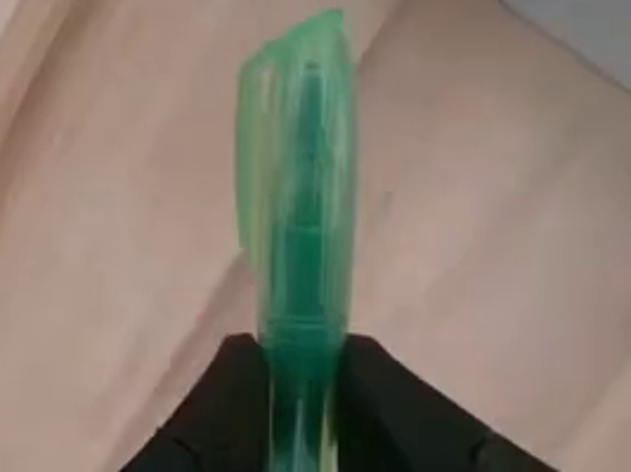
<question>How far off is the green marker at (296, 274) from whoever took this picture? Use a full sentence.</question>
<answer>The camera's distance to the green marker at (296, 274) comes out to 3.6 inches.</answer>
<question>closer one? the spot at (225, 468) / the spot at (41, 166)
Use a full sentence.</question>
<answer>Of the spot at (225, 468) and the spot at (41, 166), the shallower in depth is the spot at (225, 468).</answer>
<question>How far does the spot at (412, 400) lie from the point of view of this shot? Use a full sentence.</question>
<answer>The camera is separated from the spot at (412, 400) by 3.3 inches.</answer>
